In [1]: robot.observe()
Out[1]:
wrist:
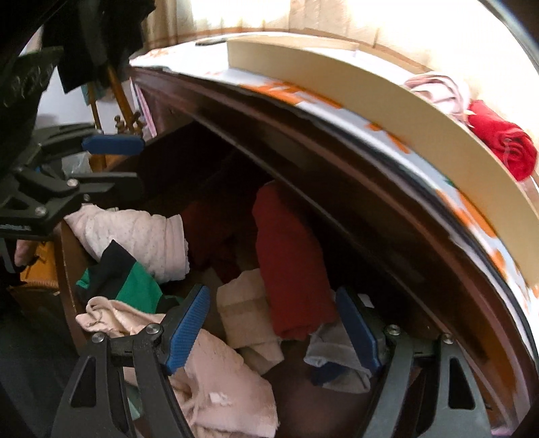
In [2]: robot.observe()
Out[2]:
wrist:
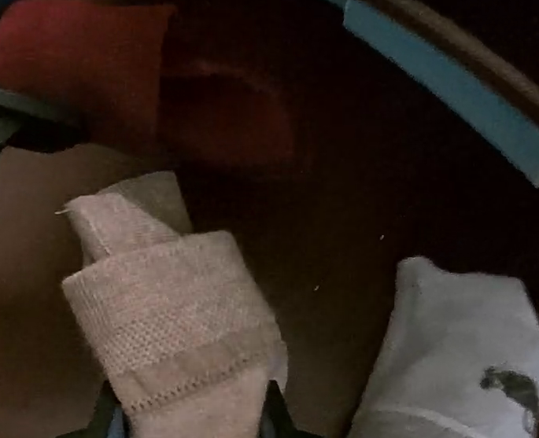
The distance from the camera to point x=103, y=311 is 95 millimeters.
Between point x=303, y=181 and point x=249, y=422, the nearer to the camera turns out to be point x=249, y=422.
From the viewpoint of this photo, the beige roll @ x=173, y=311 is 97 millimeters away.
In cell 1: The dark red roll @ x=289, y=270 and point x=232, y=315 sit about 59 millimeters from each other.
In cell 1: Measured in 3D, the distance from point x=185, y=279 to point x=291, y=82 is 196 millimeters.
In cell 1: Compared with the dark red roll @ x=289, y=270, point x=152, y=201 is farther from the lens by 91 millimeters.
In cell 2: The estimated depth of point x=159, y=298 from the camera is 97 millimeters.
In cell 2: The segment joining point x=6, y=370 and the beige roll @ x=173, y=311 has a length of 82 millimeters.
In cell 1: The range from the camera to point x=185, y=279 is 194 millimeters.
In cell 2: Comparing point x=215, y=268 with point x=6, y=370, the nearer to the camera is point x=215, y=268.
